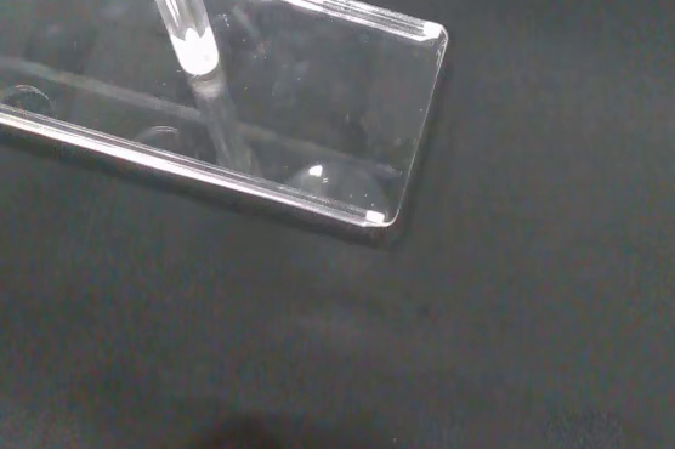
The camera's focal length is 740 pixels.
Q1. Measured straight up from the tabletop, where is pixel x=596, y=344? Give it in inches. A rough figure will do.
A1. 0in.

